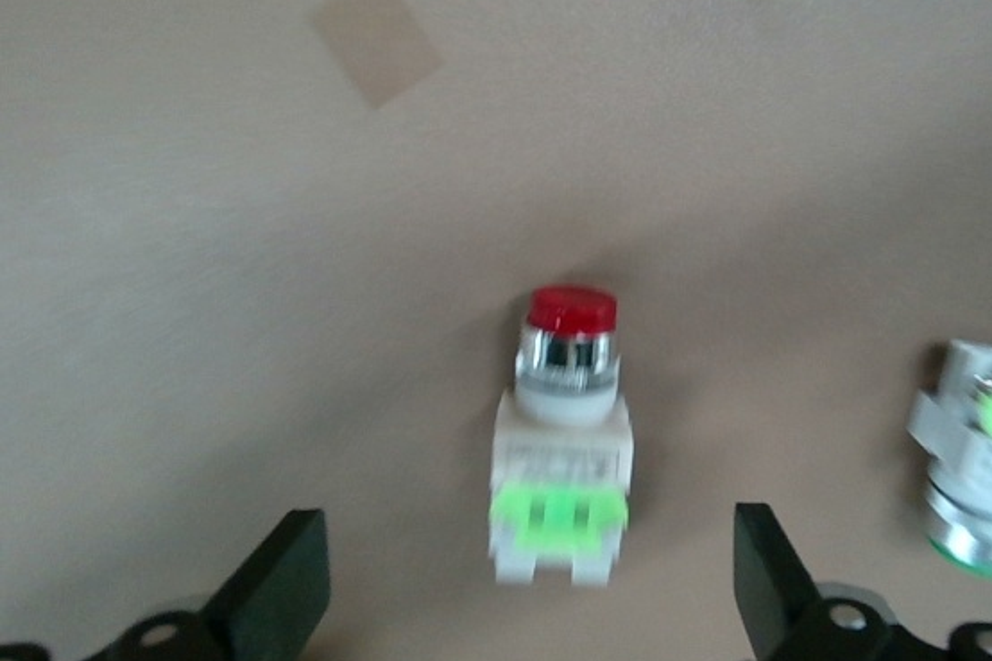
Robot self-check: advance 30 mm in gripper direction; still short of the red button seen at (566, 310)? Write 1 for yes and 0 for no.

0

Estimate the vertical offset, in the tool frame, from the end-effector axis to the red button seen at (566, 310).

up 48 mm

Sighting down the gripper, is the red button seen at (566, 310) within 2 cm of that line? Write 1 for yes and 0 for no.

0

